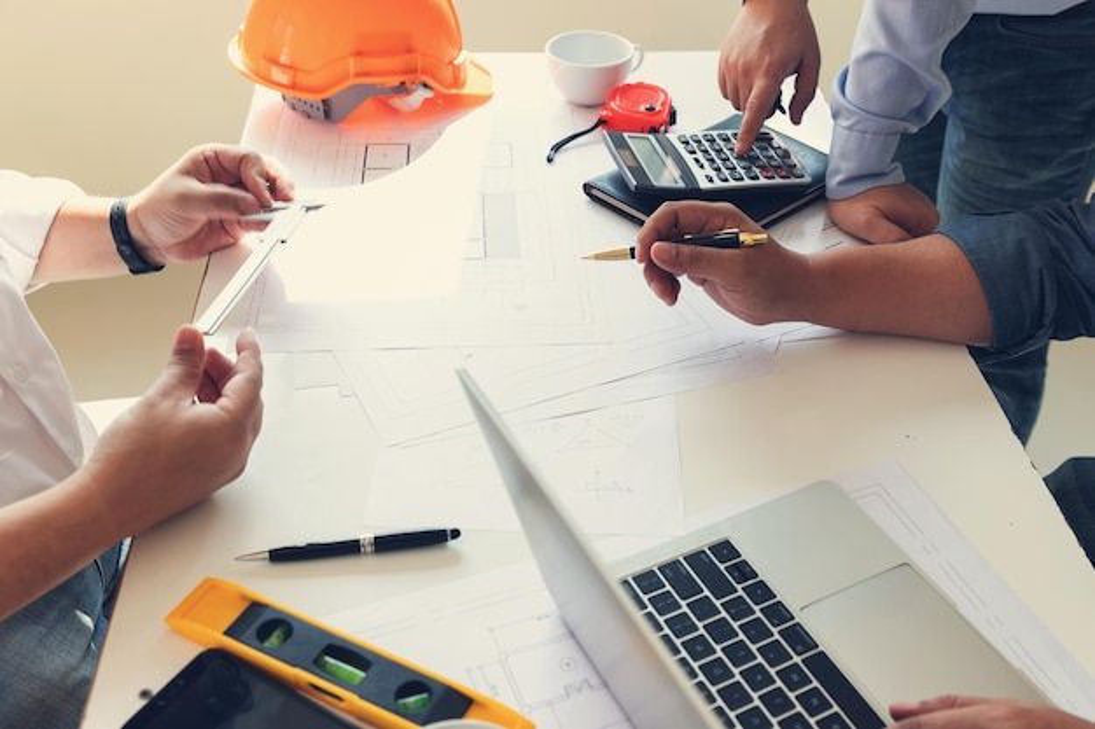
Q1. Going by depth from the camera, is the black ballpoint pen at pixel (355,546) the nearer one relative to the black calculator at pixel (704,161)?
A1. yep

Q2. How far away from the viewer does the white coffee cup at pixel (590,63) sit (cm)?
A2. approximately 145.5 cm

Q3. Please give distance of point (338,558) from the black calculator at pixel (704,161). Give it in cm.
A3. approximately 50.2 cm

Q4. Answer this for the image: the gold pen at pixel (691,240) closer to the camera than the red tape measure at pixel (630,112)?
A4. yep

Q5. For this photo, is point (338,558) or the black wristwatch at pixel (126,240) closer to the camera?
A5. point (338,558)

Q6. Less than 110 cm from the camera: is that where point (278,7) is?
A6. nope

